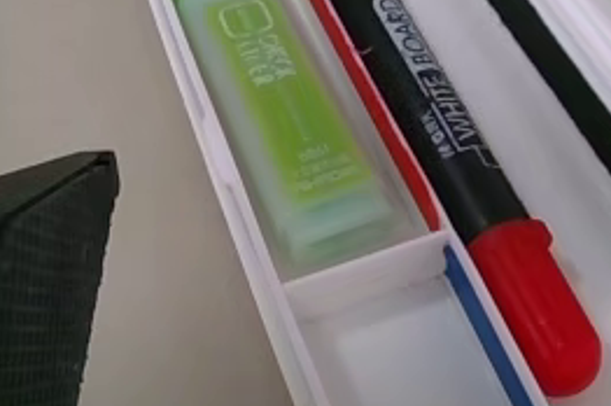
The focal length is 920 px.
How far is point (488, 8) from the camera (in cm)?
24.5
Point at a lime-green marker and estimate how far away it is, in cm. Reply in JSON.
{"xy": [320, 199], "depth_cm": 19.2}
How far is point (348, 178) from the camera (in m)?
0.20
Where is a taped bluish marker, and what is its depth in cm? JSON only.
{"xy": [460, 285], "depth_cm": 18.8}
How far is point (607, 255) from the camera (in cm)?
19.6
